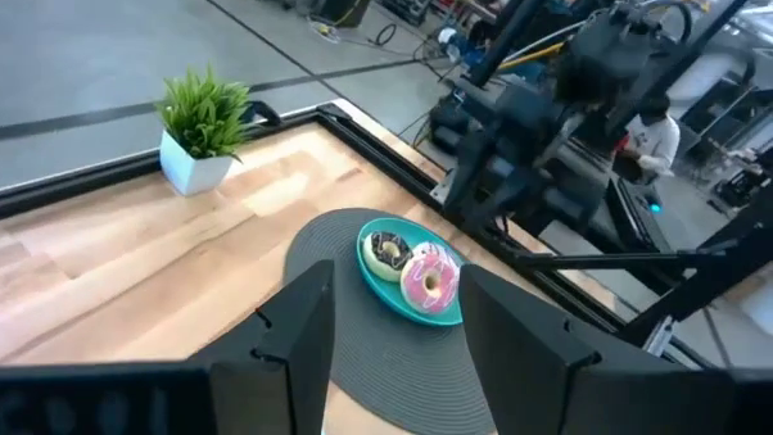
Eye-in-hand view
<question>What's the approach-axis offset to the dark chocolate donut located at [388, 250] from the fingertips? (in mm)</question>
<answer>409 mm</answer>
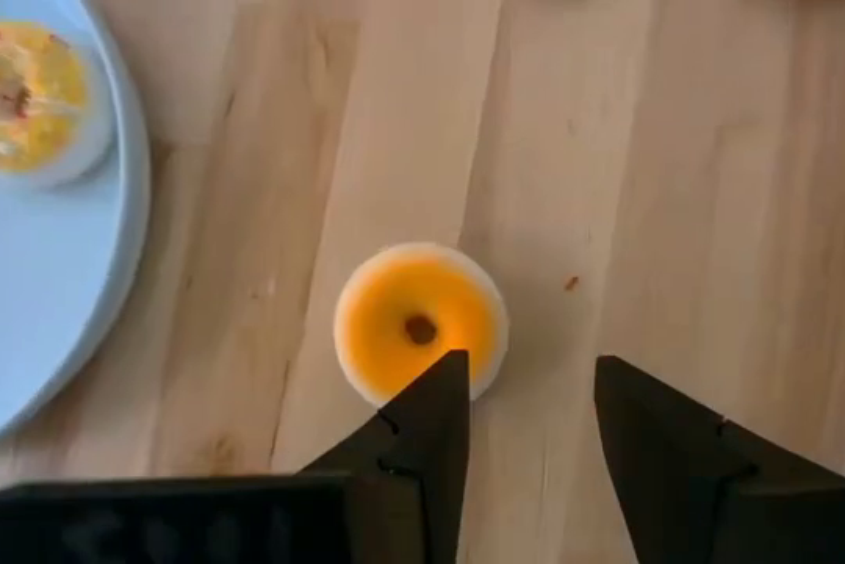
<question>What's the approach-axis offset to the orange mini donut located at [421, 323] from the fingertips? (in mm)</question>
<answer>40 mm</answer>
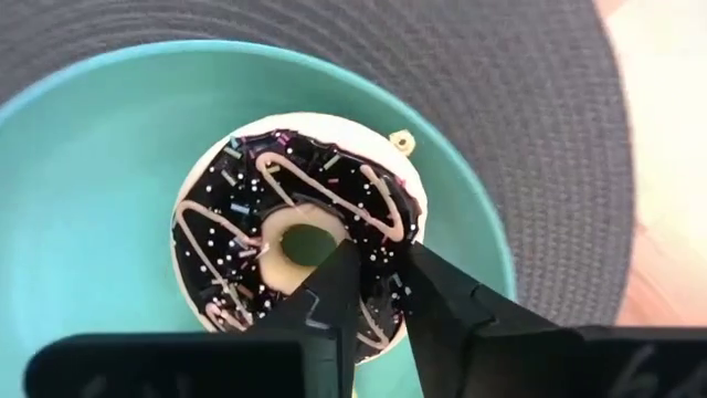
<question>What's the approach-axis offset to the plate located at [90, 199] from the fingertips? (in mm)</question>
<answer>30 mm</answer>
